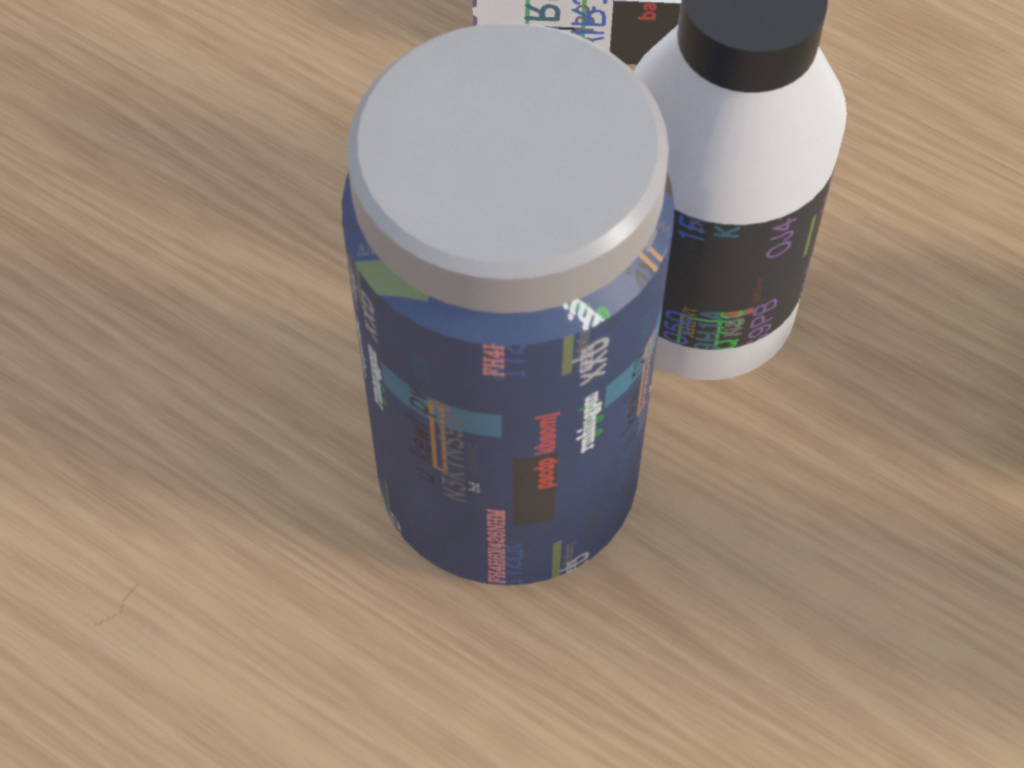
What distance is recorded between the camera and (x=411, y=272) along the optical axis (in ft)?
1.037

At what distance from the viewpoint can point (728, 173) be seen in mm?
379

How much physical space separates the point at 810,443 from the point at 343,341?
12.2cm

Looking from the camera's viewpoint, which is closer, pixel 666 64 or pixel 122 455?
pixel 666 64

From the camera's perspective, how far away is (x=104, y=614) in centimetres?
41.8

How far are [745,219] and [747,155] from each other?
1.8 cm

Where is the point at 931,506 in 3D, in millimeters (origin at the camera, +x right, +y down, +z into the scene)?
(103, 30, 433)

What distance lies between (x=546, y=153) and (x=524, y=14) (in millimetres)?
178

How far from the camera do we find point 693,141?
14.90 inches

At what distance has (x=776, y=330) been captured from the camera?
442 millimetres

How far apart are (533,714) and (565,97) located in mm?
152

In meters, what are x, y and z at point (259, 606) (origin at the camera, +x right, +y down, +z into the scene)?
(-0.060, 0.053, 0.420)

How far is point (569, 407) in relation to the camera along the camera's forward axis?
0.347 m

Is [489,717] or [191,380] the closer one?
[489,717]

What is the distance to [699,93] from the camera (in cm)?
37.3

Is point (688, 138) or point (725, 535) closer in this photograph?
point (688, 138)

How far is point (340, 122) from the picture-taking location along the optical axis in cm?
49.3
